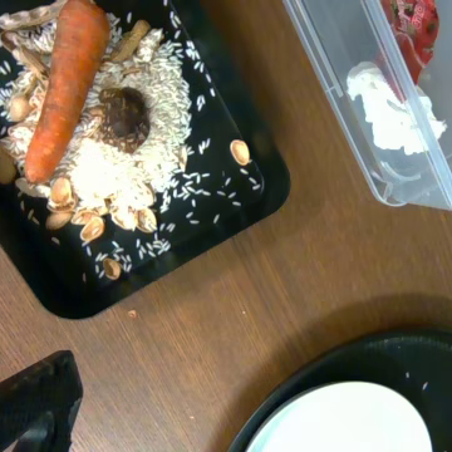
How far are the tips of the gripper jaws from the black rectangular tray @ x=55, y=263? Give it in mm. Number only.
254

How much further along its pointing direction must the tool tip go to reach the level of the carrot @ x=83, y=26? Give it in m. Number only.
0.217

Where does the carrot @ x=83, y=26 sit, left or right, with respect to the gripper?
left

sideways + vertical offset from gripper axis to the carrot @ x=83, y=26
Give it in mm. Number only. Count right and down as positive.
[-126, -73]

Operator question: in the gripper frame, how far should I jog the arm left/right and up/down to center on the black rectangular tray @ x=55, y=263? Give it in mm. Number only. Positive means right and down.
[-162, 79]

